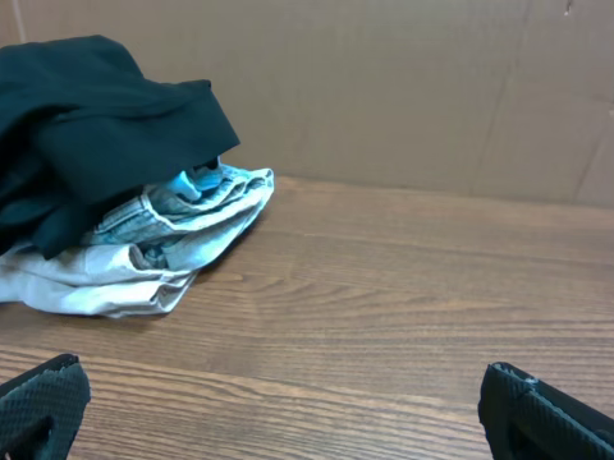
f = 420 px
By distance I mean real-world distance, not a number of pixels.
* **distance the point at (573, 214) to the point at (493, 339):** 13.0 inches.
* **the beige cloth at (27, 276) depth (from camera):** 12.8 inches.
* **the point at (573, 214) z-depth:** 23.0 inches.
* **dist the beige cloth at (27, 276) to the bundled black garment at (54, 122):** 5.5 inches.
